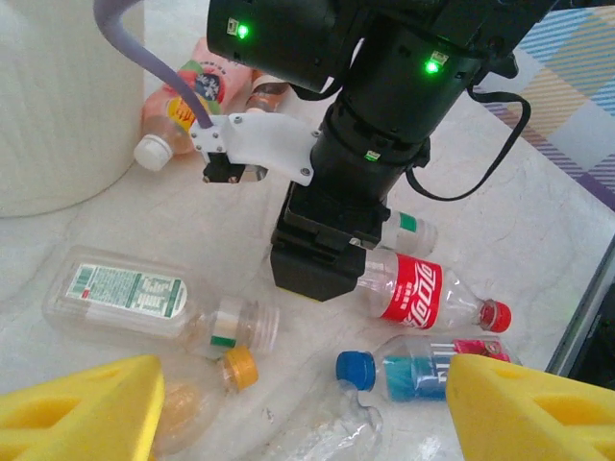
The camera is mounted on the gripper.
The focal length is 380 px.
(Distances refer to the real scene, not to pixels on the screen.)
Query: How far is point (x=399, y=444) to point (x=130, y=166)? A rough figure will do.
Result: Roughly 0.36 m.
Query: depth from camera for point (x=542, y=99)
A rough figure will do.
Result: I'd say 0.64 m.
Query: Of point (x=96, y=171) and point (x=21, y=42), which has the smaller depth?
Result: Point (x=21, y=42) sits closer.
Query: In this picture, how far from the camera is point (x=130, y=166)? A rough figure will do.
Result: Approximately 0.38 m.
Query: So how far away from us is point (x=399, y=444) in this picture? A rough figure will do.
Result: Its depth is about 0.31 m.
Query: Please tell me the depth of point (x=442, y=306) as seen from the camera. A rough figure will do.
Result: 0.34 m.
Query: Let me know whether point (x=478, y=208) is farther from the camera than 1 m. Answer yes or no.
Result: no
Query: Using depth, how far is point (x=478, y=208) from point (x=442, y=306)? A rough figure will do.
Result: Around 0.21 m.
